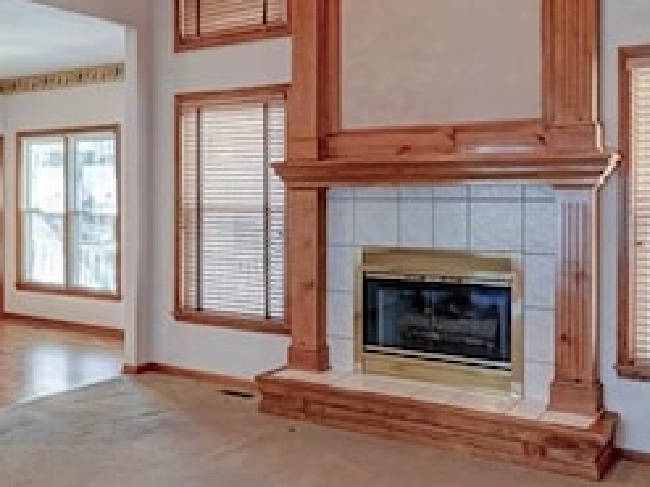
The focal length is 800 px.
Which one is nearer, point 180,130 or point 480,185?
point 480,185

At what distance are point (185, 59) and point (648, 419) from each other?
12.6ft

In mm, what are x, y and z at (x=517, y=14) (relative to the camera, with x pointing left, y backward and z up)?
(-1044, -4800, 1308)

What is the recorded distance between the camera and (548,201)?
15.9 feet

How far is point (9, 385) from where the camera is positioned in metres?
5.67

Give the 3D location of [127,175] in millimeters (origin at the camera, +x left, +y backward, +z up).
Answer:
(1573, -6125, 544)

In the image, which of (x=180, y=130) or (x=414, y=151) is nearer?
(x=414, y=151)

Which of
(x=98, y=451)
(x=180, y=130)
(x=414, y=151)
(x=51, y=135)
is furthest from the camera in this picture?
(x=51, y=135)

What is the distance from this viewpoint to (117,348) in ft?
24.2

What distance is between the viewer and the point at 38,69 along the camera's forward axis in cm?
829

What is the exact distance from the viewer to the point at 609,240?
473cm

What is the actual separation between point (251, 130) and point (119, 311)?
3.23 metres

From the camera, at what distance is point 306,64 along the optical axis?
529 cm

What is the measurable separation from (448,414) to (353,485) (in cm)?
87

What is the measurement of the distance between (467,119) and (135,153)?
2544 mm

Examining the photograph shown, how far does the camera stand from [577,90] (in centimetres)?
459

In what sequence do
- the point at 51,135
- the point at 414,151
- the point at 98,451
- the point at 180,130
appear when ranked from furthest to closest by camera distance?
the point at 51,135 > the point at 180,130 > the point at 414,151 > the point at 98,451

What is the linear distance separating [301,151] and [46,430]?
2.41 m

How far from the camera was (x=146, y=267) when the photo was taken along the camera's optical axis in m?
6.20

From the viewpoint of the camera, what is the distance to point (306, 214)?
5407 mm

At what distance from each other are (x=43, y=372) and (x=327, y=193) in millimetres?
2748

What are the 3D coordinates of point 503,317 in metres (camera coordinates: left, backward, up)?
(-0.99, -5.01, -0.42)

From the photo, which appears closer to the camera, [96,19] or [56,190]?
[96,19]
